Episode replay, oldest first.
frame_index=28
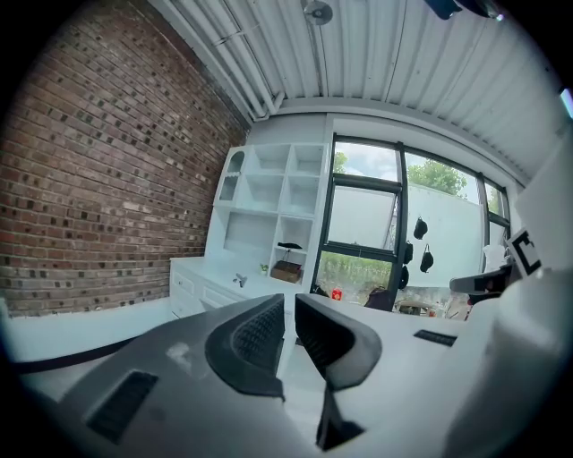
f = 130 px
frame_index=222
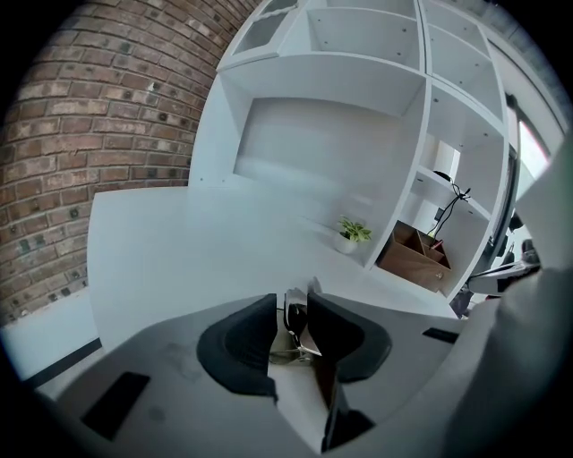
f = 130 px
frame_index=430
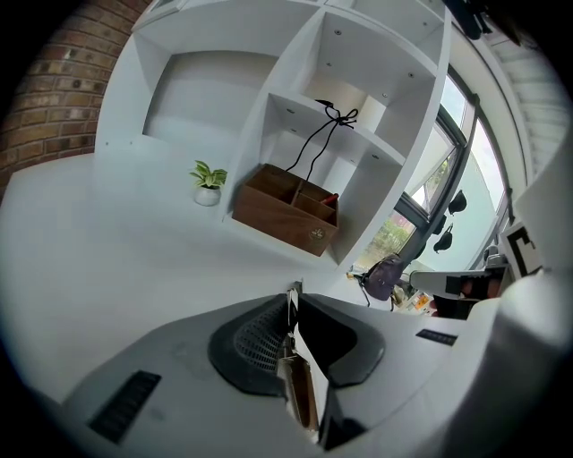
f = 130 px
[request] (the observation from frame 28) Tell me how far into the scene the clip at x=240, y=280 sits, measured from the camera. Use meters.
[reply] 0.761 metres
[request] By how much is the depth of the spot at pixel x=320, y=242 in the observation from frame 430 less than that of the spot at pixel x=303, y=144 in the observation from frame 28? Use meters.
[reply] 0.777 metres
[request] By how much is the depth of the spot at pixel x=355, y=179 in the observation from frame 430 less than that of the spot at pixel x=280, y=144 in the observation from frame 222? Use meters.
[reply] 0.260 metres
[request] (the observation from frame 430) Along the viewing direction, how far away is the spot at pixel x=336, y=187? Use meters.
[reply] 0.512 metres
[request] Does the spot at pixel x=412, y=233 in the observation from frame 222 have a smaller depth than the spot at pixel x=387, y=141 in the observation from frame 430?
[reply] Nope
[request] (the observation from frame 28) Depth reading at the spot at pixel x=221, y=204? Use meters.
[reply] 1.160 metres
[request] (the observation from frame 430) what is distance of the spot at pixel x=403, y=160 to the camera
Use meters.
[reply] 0.177 metres
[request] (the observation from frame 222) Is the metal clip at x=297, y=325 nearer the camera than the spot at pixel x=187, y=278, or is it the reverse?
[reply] The metal clip at x=297, y=325
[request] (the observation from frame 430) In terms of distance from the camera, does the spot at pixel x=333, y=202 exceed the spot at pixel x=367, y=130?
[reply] Yep
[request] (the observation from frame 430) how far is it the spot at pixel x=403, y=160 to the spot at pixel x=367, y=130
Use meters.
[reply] 0.083 metres
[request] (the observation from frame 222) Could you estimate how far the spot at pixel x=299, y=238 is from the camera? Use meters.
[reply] 0.329 metres
